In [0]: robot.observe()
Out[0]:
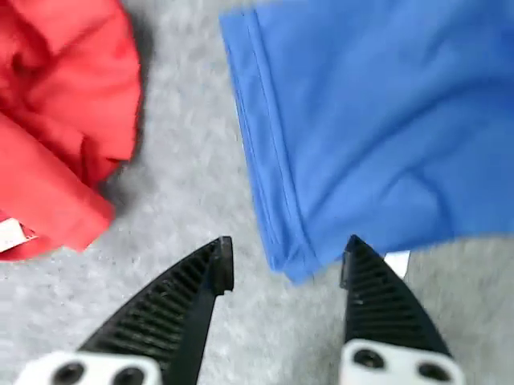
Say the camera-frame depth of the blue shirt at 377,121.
205 millimeters
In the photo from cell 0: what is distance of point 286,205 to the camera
217 millimeters
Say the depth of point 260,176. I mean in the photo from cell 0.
216 millimeters
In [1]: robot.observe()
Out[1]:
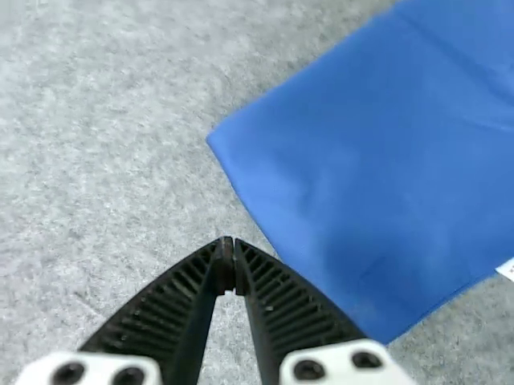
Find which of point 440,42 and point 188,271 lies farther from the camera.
point 440,42
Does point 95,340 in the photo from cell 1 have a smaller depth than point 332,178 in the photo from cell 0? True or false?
true
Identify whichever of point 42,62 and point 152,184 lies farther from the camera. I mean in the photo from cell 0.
point 152,184
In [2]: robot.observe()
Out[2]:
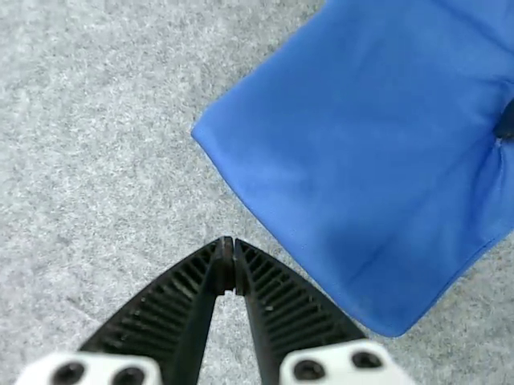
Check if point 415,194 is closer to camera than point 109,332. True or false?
false
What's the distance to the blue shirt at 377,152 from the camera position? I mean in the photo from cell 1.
201 millimeters
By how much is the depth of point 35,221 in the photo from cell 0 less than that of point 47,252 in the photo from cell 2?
29 millimeters
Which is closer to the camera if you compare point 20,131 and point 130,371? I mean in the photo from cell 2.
point 130,371
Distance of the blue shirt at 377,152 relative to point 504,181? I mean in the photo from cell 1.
68 millimeters
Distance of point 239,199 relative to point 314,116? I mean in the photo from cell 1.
63 millimeters
